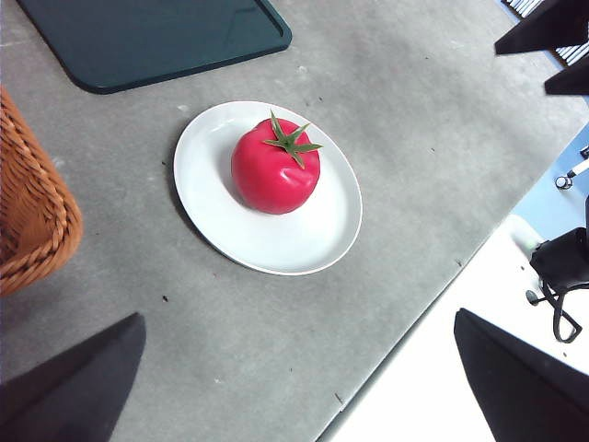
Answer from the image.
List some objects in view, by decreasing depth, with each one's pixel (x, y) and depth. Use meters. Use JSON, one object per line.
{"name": "white plate", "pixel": [309, 238], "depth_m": 0.397}
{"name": "dark green tray", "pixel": [103, 46], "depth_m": 0.394}
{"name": "red tomato", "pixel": [275, 167], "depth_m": 0.344}
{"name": "brown wicker basket", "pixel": [40, 222], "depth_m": 0.259}

